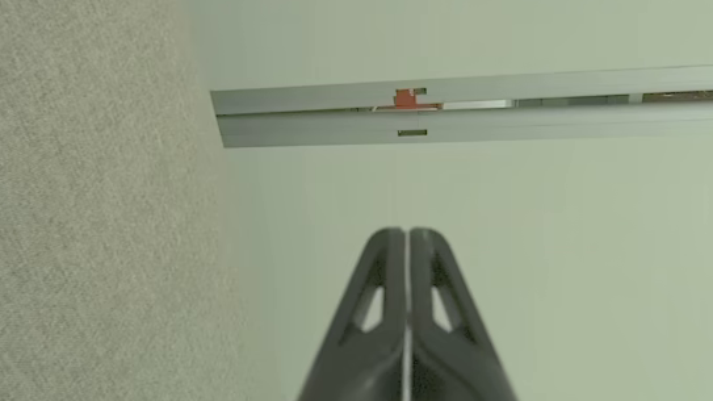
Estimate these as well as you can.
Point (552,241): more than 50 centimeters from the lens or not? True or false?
True.
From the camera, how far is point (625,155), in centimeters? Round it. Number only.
74
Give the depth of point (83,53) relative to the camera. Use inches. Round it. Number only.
10
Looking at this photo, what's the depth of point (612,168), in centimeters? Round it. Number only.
75
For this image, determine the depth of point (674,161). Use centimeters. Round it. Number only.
74
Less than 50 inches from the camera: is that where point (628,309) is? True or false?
True.
